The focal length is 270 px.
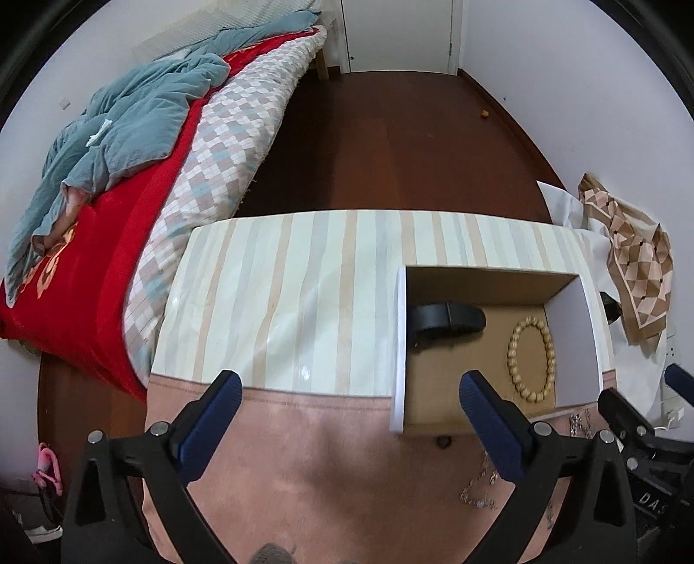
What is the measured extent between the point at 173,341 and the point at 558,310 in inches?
16.26

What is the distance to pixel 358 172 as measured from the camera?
949 mm

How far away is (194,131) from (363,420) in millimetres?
577

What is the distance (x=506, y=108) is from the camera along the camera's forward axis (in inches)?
40.23

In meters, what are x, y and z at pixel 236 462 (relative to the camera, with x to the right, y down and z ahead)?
(-0.106, 0.158, 0.197)

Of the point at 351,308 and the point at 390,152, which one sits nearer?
the point at 351,308

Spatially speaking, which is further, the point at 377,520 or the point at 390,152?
the point at 390,152

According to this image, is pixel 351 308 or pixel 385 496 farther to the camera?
pixel 351 308

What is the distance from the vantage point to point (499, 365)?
21.5 centimetres

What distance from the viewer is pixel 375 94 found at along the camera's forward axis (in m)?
1.276

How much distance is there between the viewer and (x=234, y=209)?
393mm

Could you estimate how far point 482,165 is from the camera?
933 mm

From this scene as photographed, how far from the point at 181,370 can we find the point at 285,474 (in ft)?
0.506

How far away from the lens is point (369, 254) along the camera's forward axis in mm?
276

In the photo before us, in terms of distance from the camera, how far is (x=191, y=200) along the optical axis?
0.329m

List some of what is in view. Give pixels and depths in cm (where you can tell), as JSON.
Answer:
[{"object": "striped cloth", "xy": [282, 299], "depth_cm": 26.3}, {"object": "bed", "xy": [129, 173]}, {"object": "pink cloth", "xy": [325, 477], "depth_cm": 19.0}, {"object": "wooden bead bracelet", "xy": [531, 354]}, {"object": "open cardboard box", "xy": [399, 347], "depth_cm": 16.6}, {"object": "black band", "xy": [446, 319]}]

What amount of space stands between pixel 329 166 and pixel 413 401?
985 mm

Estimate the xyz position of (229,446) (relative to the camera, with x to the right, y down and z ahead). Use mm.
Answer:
(-114, 144, 204)
